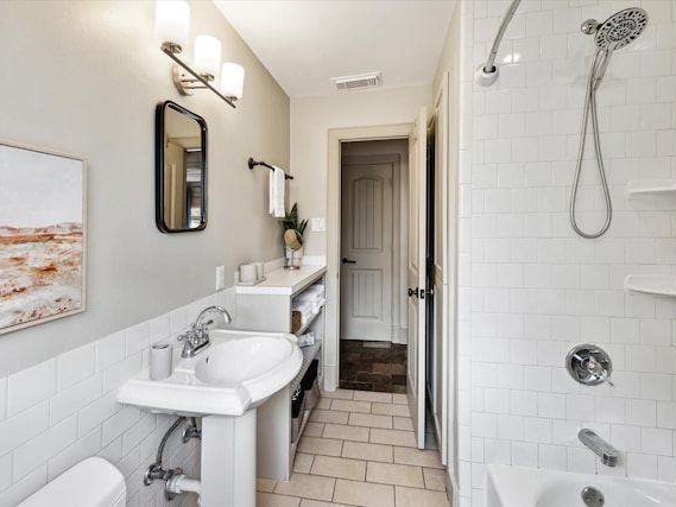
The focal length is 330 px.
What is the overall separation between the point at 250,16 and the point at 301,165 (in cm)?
121

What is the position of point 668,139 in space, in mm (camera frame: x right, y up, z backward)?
(1336, 461, -1388)

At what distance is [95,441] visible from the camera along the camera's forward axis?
0.99 metres

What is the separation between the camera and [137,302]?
3.83 feet

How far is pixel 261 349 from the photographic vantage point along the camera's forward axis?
149cm

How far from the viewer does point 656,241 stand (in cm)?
139

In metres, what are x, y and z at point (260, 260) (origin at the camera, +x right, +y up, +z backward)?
(-0.53, -0.05, -2.27)

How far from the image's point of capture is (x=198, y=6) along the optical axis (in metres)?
1.55

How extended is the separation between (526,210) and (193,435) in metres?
1.72

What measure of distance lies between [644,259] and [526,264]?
1.46 feet

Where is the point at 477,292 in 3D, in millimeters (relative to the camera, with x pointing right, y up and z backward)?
(617, -175, -1502)

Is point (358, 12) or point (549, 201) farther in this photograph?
point (358, 12)

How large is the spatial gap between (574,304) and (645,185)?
1.81 ft

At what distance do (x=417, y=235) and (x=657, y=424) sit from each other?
1.37 metres

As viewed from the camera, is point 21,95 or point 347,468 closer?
point 21,95

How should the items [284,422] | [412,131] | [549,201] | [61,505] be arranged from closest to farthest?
1. [61,505]
2. [549,201]
3. [284,422]
4. [412,131]

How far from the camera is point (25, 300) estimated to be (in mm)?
793

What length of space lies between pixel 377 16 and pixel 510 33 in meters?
0.74

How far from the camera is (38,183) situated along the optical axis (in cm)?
82

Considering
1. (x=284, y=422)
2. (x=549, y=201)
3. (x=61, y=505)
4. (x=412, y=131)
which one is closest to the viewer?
(x=61, y=505)

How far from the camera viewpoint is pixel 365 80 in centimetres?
255

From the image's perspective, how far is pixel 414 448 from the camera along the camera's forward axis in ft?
6.91

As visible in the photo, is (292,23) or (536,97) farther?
(292,23)
